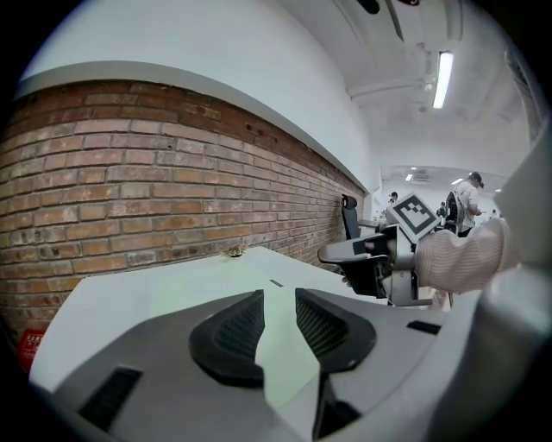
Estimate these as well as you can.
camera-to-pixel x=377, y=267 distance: 17.4 cm
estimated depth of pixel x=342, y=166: 121.4 cm
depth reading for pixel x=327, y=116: 87.1 cm
